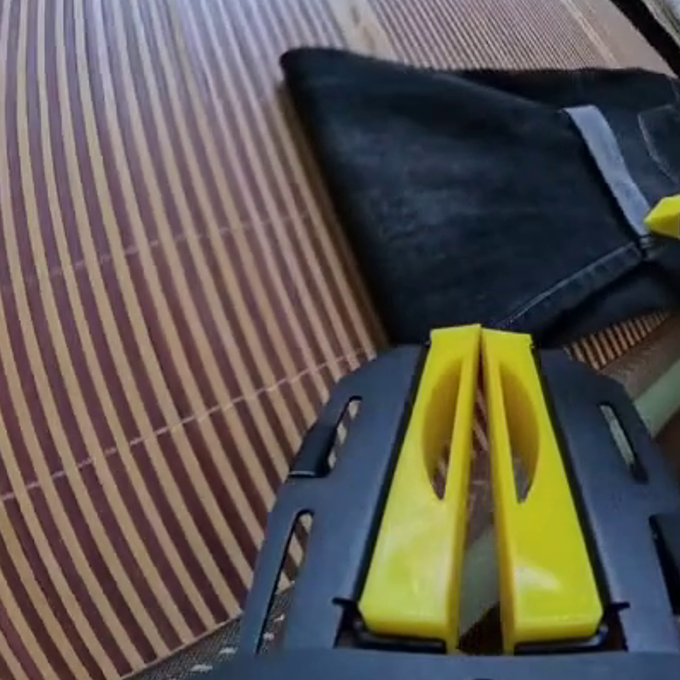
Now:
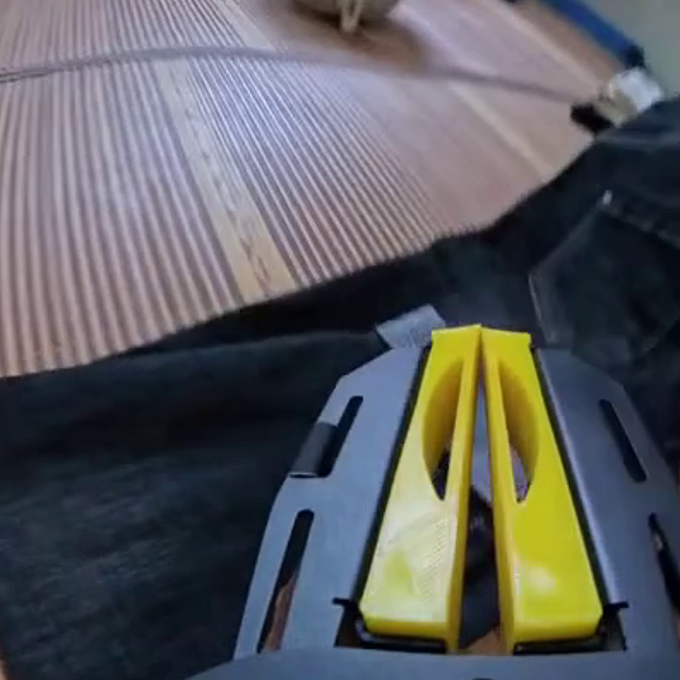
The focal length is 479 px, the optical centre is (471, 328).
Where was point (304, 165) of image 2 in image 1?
out of view
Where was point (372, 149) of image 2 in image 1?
out of view
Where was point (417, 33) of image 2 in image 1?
out of view
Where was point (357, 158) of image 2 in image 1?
out of view
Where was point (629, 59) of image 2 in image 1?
out of view
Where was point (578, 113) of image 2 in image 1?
out of view
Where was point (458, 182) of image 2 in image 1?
out of view
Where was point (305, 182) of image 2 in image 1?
out of view
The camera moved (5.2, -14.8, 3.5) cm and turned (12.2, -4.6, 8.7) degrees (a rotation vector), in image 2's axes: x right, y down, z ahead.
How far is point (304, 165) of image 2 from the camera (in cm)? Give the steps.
In image 1: out of view, so can't triangulate
Depth by eye: about 53.6 cm
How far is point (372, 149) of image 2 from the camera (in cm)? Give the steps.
In image 1: out of view, so can't triangulate
Depth by eye: about 62.1 cm
